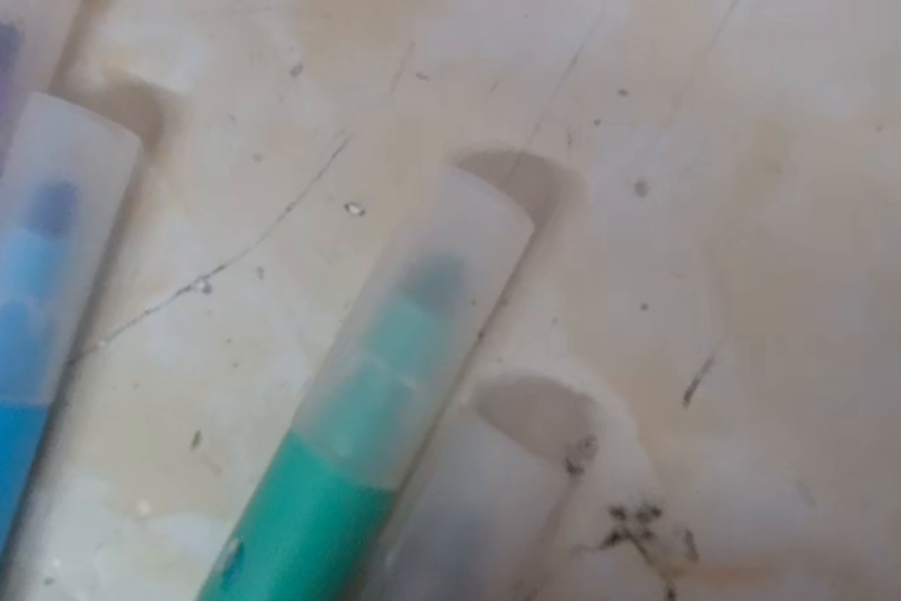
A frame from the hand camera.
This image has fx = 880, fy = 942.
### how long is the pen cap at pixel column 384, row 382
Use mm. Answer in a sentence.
At full length, the pen cap at pixel column 384, row 382 measures close to 39mm.

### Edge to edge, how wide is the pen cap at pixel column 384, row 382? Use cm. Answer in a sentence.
Measured across, the pen cap at pixel column 384, row 382 comes to 1.5cm.

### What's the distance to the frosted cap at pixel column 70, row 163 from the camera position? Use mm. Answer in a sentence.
From where the picture was taken, the frosted cap at pixel column 70, row 163 is about 116mm away.

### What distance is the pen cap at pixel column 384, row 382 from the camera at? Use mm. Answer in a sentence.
The camera sees the pen cap at pixel column 384, row 382 at a depth of 108mm.

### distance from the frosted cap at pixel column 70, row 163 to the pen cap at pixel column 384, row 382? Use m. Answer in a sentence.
Going straight from the frosted cap at pixel column 70, row 163 to the pen cap at pixel column 384, row 382 covers 0.050m.

